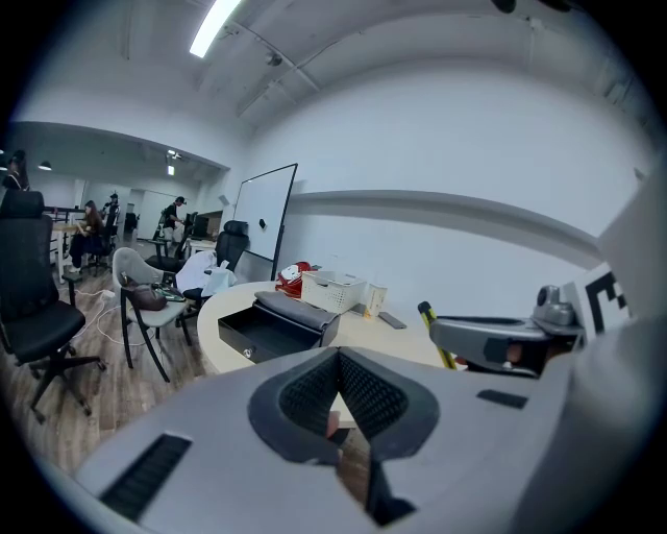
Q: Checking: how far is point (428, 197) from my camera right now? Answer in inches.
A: 33.0 inches
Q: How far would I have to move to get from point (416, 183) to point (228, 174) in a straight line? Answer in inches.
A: 115.8 inches
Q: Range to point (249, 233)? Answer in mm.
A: 1558 millimeters
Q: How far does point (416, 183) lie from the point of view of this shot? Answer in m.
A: 0.816 meters
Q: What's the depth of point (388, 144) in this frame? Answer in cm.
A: 90.8 centimeters
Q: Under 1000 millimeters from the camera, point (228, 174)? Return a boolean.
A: False
